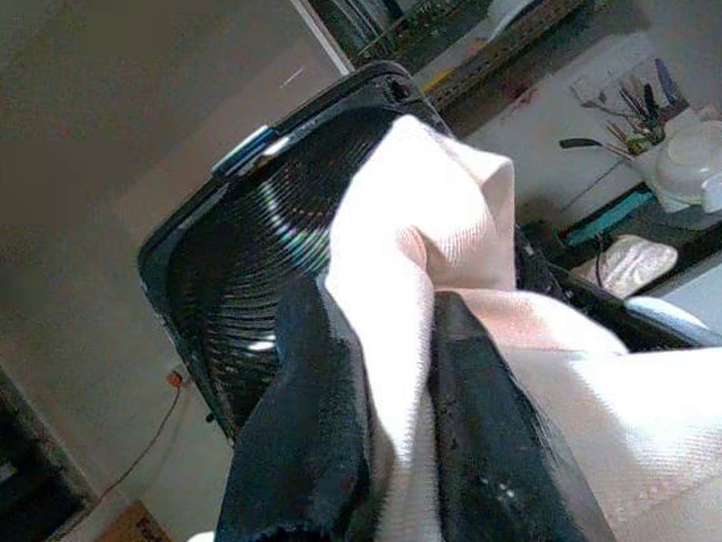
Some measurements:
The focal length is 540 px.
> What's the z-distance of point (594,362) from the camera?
9.8 cm
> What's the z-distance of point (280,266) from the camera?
70.0 cm
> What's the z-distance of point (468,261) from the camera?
10.9 cm
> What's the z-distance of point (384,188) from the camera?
11.3 cm
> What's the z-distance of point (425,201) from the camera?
10.7 cm
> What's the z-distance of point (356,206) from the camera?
11.1 cm
